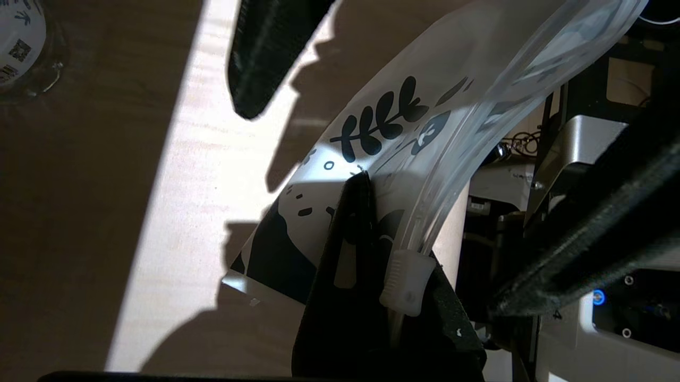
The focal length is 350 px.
> Any idea how far the spot at pixel <23, 281> is from the spot at pixel <71, 203>, in inches? A rough figure will do. Leave out the unit.
2
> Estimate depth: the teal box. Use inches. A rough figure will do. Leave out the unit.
Not in view
> Give a pixel on a leafy sprig, and its distance along the optical axis in inches.
<380, 124>, 5 inches
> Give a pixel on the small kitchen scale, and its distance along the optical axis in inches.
Not in view
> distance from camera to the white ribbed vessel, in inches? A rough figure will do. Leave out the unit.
White ribbed vessel not visible
